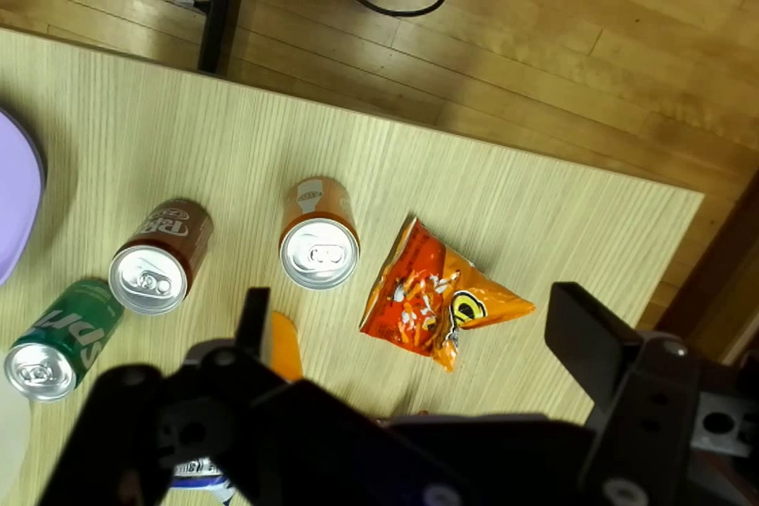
(1) Before the grasp: does the orange metal soda can fit within a 7.7 cm grip aperture?
Solution: Yes
(2) What depth would a depth sensor at the camera report for the pale wood-grain table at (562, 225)?
Solution: About 44.7 cm
(3) Would you say the glossy orange-and-red foil snack bag or the orange metal soda can is farther from the camera?
Solution: The glossy orange-and-red foil snack bag
